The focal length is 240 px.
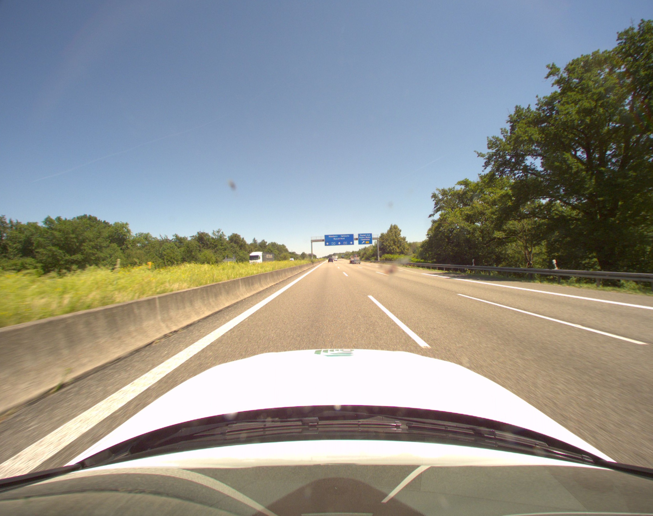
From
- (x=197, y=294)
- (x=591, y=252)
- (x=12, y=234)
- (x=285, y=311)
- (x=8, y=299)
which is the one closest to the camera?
(x=8, y=299)

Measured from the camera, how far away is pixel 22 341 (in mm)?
2711

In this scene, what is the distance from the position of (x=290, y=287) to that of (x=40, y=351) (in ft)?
35.3

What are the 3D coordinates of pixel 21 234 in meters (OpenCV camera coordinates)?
(-81.87, -5.76, 64.49)

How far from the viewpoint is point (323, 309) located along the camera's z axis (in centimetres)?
739

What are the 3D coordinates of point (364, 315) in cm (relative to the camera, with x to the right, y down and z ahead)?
(91, 156, 656)

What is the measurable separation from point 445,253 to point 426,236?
29.2ft

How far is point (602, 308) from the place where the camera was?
705 cm

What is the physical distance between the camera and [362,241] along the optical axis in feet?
252

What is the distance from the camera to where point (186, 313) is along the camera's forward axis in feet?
18.7

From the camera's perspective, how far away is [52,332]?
119 inches

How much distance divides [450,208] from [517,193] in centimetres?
2217

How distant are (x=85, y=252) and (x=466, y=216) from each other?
61.0 meters

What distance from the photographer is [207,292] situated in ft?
22.6

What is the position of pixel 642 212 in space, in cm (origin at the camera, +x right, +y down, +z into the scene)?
(1917, -268, 1507)

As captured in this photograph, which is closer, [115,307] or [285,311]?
[115,307]

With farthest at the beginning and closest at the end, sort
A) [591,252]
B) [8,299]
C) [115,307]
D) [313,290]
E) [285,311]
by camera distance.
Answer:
[591,252], [313,290], [285,311], [115,307], [8,299]

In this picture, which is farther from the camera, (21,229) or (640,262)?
(21,229)

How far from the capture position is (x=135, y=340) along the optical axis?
4119 mm

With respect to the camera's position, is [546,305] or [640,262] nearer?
[546,305]

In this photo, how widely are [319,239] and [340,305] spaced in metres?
69.6

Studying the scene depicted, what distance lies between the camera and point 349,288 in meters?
12.5

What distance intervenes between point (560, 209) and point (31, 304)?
961 inches
